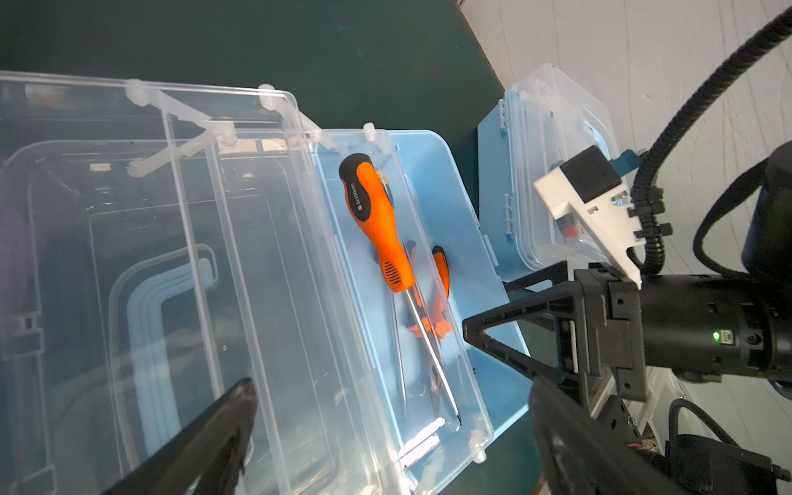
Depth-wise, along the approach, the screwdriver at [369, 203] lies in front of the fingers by 12.9 cm.
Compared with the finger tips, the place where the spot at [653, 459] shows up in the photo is lower.
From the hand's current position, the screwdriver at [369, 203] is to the left.
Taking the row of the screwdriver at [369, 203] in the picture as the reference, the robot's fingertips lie below it.
